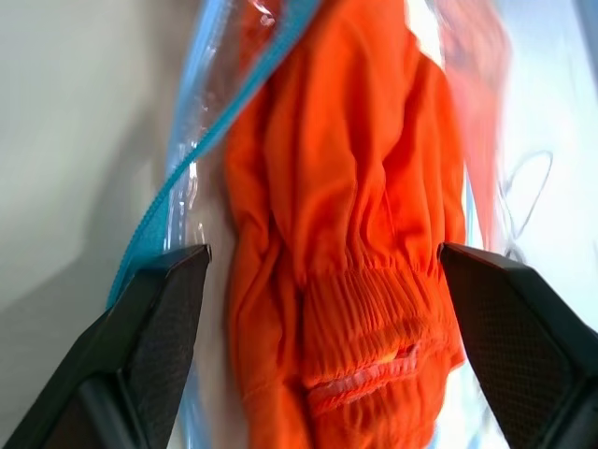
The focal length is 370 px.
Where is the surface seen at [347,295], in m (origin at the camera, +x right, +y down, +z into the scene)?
(0.014, 0.020, 0.103)

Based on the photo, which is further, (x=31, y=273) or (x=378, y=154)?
(x=378, y=154)

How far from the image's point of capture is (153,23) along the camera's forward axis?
0.107 metres

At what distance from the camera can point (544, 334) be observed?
62 mm

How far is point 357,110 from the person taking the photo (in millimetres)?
112

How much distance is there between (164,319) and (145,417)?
0.055 ft

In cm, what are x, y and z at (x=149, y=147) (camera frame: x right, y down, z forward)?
(-4.1, -2.1, 10.4)

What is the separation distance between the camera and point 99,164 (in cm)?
9.5

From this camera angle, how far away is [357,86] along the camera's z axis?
0.111 metres

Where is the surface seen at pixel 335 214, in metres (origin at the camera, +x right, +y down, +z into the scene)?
(0.012, -0.002, 0.106)

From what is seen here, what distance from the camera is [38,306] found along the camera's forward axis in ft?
0.274

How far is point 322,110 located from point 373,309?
5.8cm

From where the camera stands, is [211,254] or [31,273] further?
[211,254]

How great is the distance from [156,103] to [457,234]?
128 millimetres

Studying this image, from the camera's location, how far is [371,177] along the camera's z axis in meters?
0.113

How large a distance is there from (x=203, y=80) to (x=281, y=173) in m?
0.037

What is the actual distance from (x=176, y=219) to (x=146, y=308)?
4.2 centimetres

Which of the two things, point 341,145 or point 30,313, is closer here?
point 30,313

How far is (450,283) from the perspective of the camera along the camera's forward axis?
96 millimetres

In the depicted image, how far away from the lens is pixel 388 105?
0.118 meters

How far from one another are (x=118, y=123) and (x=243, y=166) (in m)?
0.035
